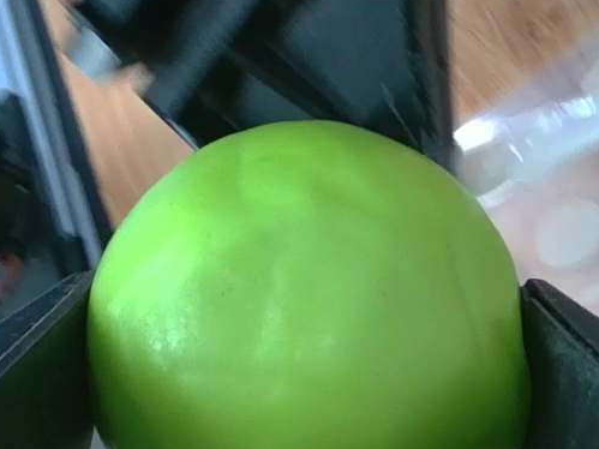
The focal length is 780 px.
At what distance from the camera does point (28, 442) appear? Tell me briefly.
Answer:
Point (28, 442) appears at a camera distance of 0.107 m.
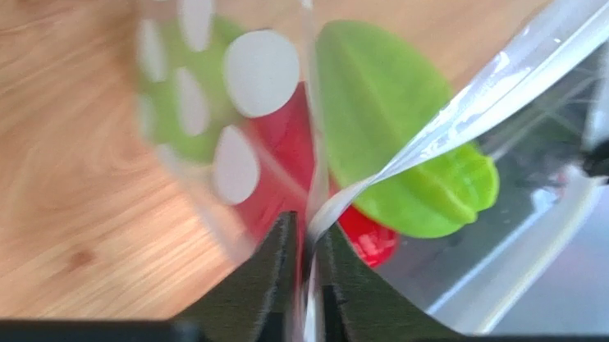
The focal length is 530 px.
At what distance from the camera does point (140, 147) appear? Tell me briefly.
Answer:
Point (140, 147) appears at a camera distance of 0.352 m.
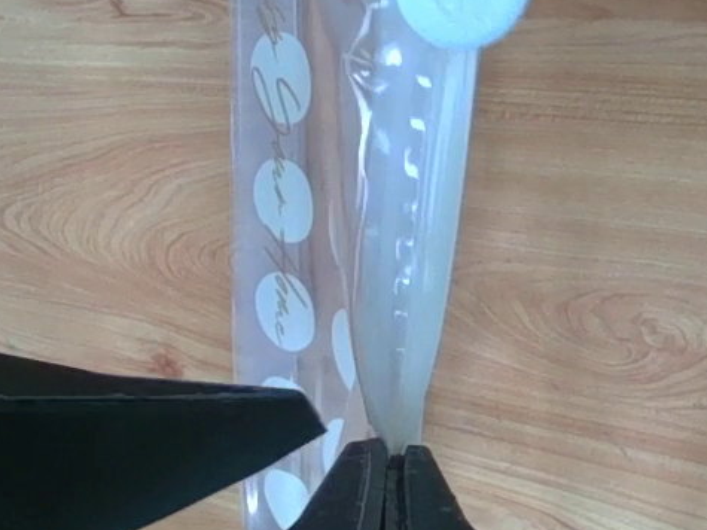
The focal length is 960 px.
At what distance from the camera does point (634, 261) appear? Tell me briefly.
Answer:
Point (634, 261) appears at a camera distance of 0.295 m.
